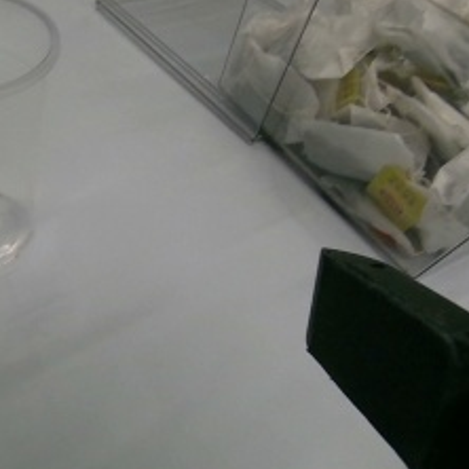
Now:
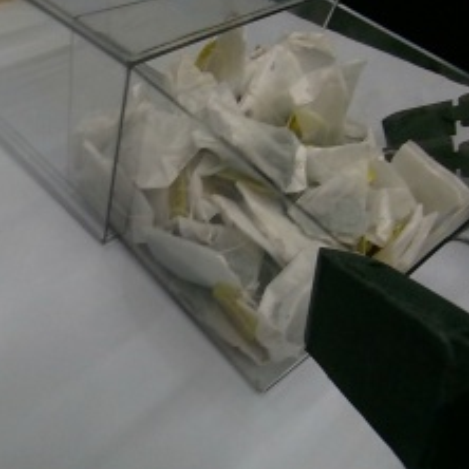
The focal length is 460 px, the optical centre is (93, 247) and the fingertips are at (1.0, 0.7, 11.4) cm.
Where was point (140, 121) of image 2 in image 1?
[312, 22]
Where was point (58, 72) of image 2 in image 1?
out of view
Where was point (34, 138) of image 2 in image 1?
[186, 51]
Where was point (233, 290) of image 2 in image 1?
[403, 170]
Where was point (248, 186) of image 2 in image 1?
[423, 82]
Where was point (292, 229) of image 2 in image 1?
[466, 122]
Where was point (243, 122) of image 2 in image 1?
[432, 14]
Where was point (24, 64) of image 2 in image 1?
out of view
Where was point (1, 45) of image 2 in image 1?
out of view
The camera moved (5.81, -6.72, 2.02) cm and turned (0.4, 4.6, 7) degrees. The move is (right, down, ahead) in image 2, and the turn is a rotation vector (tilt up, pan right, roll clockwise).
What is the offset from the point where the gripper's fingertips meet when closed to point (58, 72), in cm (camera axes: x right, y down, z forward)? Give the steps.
Same point in image 1: out of view, so can't triangulate
Depth by eye ≈ 21.5 cm
Right of the camera = (x - centre x) × depth / focal length = (58 - 93) × 21.5 / 460 = -1.6 cm
Down from the camera = (y - centre y) × depth / focal length = (72 - 247) × 21.5 / 460 = -8.2 cm
Offset = (right, down, depth) - fingertips = (-1.6, -8.2, 21.5) - (1.0, 0.7, 11.4) = (-2.6, -8.9, 10.1) cm
Between the fingers? no
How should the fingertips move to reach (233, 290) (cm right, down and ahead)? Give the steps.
Same point in image 1: (403, 170)
Lens distortion: small
With the camera's turn undone = (403, 170) rotated by (-0.4, -4.6, -7) degrees = (341, 144)
Disparity in y = 144 - 290 = -146 px
Pixels from centre = 144 - 247 = -103 px
Depth = (focal length × move down - pixels from centre × move ahead) / disparity = (460 × (-6.72) - (-103) × 2.02) / (-146) = (-3091.2 - (-208.06)) / (-146) = -2883.14 / (-146) = 19.7 cm
Right of the camera = (x - centre x) × depth / focal length = (233 - 93) × 19.7 / 460 = 6.0 cm
Down from the camera = (y - centre y) × depth / focal length = (290 - 247) × 19.7 / 460 = 1.8 cm
Offset = (right, down, depth) - fingertips = (6.0, 1.8, 19.7) - (1.0, 0.7, 11.4) = (5.0, 1.1, 8.3) cm
Between the fingers? no
